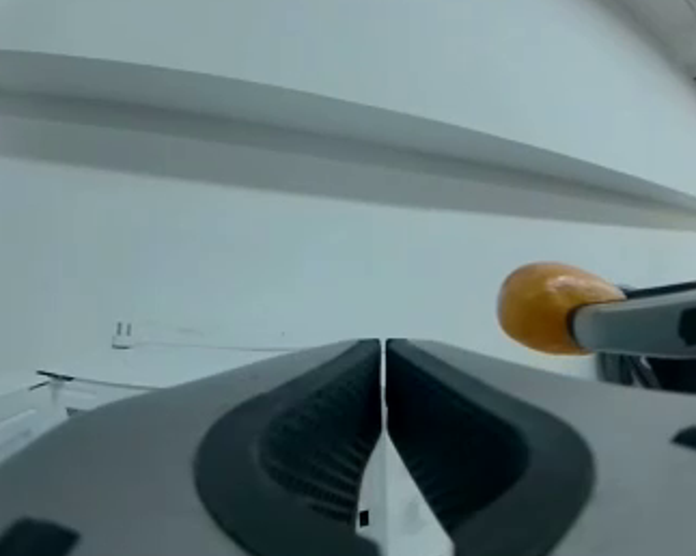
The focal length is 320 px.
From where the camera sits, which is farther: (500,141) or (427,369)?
(500,141)

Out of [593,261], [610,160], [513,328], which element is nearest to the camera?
[513,328]

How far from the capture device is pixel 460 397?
0.080m

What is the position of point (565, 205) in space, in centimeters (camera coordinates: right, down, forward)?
(74.9, -20.9, 96.4)

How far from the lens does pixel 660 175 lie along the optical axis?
1.021 meters

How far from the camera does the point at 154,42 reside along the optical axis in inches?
17.16

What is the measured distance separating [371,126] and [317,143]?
5.27 inches

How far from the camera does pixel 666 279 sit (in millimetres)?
1197

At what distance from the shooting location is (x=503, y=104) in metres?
0.696

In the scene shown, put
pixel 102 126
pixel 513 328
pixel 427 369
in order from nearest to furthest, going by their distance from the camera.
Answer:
pixel 427 369
pixel 513 328
pixel 102 126

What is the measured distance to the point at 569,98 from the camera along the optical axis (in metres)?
0.819

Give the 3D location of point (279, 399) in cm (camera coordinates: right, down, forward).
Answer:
(-1.6, 2.9, 8.0)

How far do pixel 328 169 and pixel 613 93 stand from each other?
1.289 m

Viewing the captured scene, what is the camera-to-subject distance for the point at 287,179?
674mm

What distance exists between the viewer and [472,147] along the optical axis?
742mm

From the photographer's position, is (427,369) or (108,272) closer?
(427,369)

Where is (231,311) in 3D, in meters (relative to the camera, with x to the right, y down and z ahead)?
(-0.220, 0.069, 0.629)

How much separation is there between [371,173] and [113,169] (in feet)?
1.853

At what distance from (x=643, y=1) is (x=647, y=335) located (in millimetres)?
2983

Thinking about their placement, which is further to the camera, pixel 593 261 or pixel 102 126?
pixel 593 261

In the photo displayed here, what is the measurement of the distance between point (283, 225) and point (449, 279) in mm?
415

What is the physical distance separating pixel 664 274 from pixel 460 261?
1283 millimetres

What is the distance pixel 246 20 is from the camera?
0.491 metres
